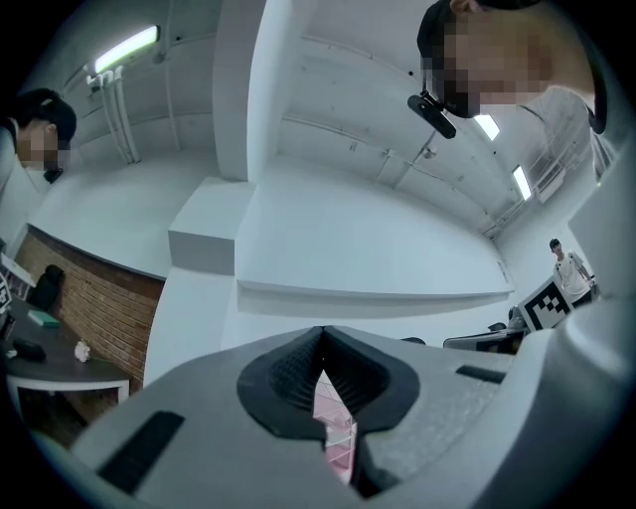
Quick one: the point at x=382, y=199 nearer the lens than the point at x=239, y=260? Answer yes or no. No
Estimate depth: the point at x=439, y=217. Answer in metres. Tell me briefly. The camera is 2.040 m from the point at x=439, y=217.
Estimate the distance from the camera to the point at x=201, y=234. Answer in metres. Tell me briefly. 0.663 m or so.
